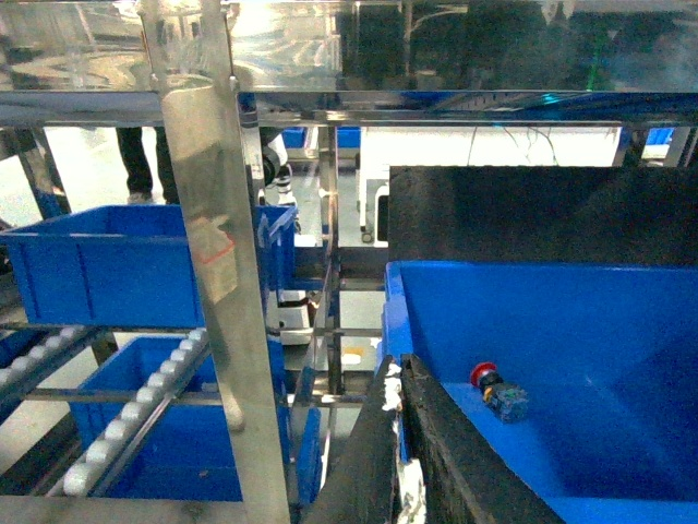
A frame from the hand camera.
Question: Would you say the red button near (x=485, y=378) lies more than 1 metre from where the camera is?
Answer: no

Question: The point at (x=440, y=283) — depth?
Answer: 0.526 metres

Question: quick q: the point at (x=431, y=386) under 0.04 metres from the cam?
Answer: no

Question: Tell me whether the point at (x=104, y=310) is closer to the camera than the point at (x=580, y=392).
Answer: no

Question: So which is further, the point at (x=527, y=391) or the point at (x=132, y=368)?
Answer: the point at (x=132, y=368)

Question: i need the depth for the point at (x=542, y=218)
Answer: 0.517 metres

